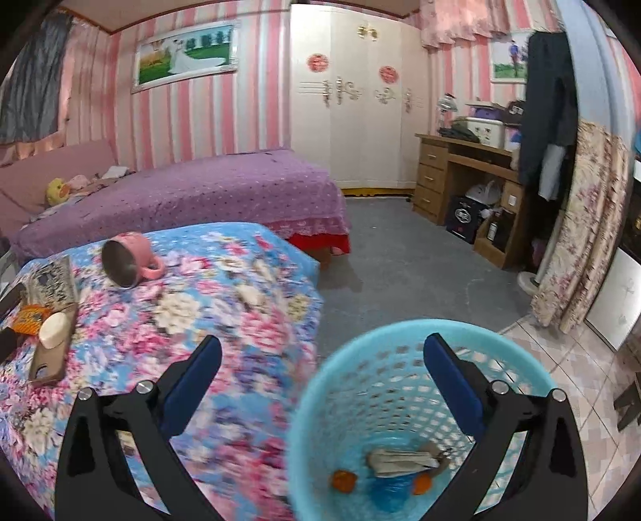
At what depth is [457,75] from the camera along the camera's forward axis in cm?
167.6

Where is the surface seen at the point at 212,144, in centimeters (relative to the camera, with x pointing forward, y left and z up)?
(240.4, 124.7, 136.1)

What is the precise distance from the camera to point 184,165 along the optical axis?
166.6 cm

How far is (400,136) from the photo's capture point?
2305 mm

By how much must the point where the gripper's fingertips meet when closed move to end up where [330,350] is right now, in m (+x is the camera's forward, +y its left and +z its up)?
(0.681, -0.030, -0.261)

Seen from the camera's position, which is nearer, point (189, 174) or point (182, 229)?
point (182, 229)

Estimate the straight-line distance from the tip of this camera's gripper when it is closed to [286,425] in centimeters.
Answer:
9.1

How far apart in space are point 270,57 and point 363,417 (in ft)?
10.386

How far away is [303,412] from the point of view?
0.148 metres

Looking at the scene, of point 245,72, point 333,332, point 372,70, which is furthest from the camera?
point 245,72

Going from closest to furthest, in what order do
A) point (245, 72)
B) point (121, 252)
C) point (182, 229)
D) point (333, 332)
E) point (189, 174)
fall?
1. point (121, 252)
2. point (182, 229)
3. point (333, 332)
4. point (189, 174)
5. point (245, 72)

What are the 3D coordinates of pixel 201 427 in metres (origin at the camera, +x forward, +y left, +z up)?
(0.133, 0.086, -0.118)

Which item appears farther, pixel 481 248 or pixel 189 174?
pixel 481 248

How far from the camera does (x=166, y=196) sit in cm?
86.4

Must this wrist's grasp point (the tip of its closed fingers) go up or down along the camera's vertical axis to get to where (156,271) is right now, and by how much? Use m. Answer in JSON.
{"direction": "up", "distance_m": 0.025}

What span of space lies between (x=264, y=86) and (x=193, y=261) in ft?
9.178

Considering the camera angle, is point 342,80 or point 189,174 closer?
point 189,174

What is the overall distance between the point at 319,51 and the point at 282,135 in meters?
1.112

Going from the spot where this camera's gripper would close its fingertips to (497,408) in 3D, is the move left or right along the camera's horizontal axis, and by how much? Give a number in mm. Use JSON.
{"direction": "right", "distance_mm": 53}

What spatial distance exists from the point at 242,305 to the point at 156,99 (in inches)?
122.66

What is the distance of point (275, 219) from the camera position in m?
0.994

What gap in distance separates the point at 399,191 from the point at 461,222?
1.107 meters

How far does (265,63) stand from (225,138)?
40.27 inches

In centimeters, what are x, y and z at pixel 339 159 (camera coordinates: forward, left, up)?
(230.1, -18.2, 102.6)

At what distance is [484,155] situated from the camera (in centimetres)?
133.7

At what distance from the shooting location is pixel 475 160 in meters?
1.322

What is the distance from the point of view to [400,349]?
0.231 meters
